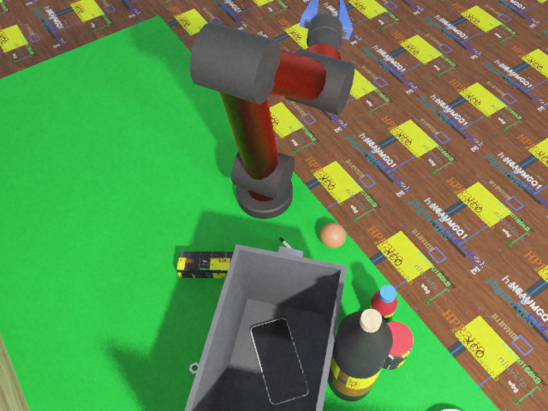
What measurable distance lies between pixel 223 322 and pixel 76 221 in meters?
0.53

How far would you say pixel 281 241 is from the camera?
1.19 meters

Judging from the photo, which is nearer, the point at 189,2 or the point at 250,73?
the point at 250,73

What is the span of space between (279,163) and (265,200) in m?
0.12

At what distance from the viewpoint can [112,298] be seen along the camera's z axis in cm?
112.5

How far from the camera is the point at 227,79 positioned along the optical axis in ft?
2.62

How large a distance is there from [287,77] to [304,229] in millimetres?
424

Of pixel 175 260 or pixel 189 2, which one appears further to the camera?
pixel 189 2

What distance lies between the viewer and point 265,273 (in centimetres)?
99.0

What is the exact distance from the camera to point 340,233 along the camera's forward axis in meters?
1.14

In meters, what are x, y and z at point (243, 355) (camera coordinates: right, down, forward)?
(-0.060, 0.299, 1.047)

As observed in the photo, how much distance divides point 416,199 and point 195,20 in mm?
1426

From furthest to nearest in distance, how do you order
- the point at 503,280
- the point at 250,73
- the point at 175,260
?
the point at 503,280 → the point at 175,260 → the point at 250,73

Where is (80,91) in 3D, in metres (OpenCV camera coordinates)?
(-0.540, -0.318, 1.471)

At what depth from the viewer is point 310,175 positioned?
206.9 centimetres

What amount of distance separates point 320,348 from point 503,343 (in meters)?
0.92

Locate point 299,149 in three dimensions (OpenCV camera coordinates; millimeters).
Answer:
(103, -228, 2142)

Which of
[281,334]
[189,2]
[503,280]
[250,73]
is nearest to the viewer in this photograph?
[250,73]

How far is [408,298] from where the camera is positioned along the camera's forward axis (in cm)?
177.5

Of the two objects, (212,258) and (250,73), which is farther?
(212,258)

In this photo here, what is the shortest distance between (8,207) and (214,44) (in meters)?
0.76

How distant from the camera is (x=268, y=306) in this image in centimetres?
110.4

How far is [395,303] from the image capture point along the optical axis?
995mm
